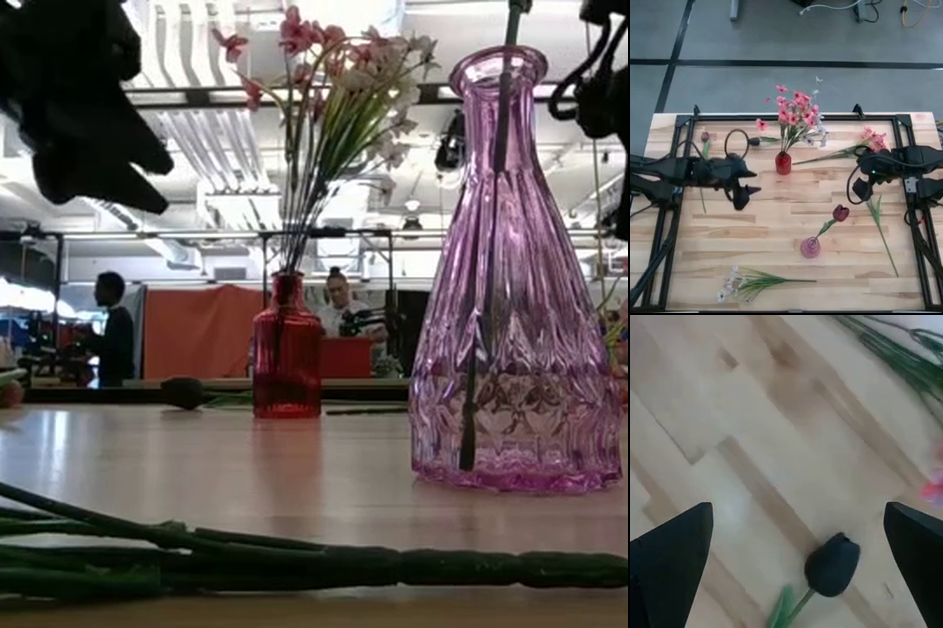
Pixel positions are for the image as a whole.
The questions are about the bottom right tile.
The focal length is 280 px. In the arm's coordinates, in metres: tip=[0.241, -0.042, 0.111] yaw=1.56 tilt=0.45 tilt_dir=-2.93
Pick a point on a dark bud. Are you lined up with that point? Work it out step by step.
Dark bud: pixel (833, 567)
Spot straight below the gripper: (808, 503)
Error right in the image ≈ 0.017 m
Error up in the image ≈ -0.045 m
Image right, in the arm's axes = (cos(yaw), sin(yaw)) = (cos(1.56), sin(1.56)) = (0.011, 1.000)
Image up, in the arm's axes = (-sin(yaw), cos(yaw)) = (-1.000, 0.011)
Move = error right * image right + error up * image up = 0.017 * (0.011, 1.000) + (-0.045) * (-1.000, 0.011) = (0.045, 0.017) m
New position = tip + move = (0.241, -0.042) + (0.045, 0.017) = (0.286, -0.025) m
Distance to move = sqrt(0.045^2 + 0.017^2) = 0.048 m
Lined up (within 0.02 m)? 0.048 >= 0.02, so no
